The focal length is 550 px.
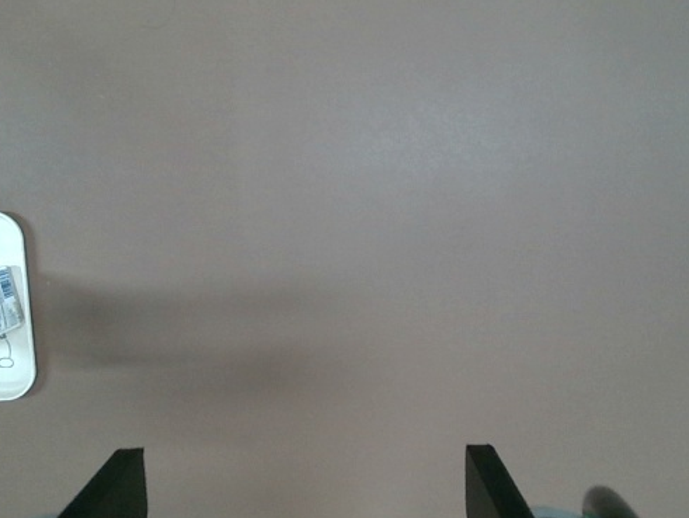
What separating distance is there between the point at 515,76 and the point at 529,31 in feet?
0.167

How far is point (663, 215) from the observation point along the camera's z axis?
0.622 m

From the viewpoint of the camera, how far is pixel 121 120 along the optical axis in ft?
1.981

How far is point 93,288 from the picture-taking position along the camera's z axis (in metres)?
0.622

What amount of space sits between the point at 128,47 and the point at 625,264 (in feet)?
2.016

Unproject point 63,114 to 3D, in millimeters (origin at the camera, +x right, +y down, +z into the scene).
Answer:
(-315, -162, 602)

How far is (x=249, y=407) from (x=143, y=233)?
0.236 meters

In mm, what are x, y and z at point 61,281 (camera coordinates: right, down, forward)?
(-327, 26, 621)

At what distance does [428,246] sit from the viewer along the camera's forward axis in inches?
24.52

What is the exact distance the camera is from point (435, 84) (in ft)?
1.982

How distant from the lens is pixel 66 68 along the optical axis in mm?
597

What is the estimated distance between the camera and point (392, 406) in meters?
0.642

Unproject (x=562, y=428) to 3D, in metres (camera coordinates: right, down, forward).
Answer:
(0.260, 0.203, 0.647)

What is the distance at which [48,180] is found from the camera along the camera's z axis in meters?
0.609

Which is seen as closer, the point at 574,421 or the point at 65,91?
the point at 65,91

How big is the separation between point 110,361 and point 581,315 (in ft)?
1.816

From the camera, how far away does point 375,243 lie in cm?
62.2

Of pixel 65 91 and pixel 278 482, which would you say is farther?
pixel 278 482

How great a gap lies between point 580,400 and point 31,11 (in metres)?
0.767

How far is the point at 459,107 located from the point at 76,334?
0.511 meters
